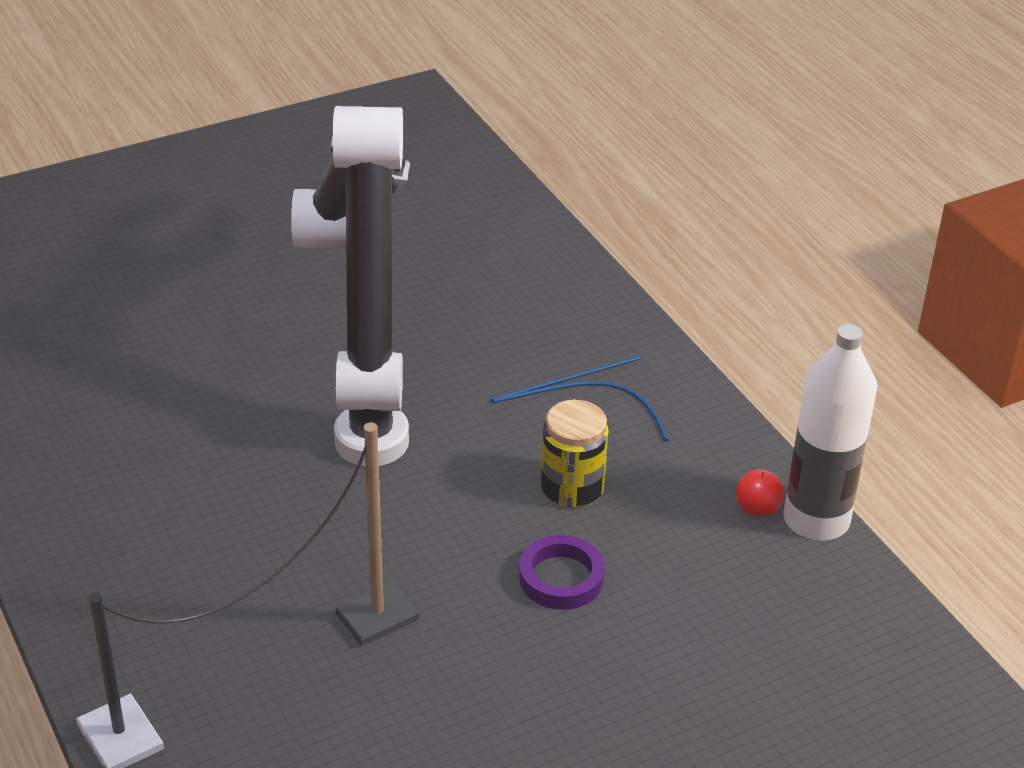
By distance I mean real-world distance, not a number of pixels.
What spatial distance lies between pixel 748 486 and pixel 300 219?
2.218 ft

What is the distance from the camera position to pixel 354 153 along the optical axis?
2.287 meters

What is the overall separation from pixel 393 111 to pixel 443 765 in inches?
31.61

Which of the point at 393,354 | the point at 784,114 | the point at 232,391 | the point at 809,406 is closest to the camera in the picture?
the point at 809,406

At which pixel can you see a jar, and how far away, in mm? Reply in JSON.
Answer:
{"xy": [574, 453], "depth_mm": 2352}

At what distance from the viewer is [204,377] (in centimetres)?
260.7

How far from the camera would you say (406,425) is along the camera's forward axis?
97.93 inches

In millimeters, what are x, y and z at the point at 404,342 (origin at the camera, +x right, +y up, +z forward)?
(-156, 60, 2677)

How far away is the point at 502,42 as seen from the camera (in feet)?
15.739

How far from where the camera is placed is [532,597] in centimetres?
228.9

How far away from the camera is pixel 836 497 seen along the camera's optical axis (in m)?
2.337

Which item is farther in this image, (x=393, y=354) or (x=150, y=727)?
(x=393, y=354)

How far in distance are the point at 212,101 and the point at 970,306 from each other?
1.940 metres

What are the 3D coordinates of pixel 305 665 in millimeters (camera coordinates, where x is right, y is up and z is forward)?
(-247, -337, 2205)

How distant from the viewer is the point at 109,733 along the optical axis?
210.1 cm

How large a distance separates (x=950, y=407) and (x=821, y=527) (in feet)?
4.737

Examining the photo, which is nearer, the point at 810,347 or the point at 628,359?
the point at 628,359

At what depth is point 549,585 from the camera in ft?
7.482
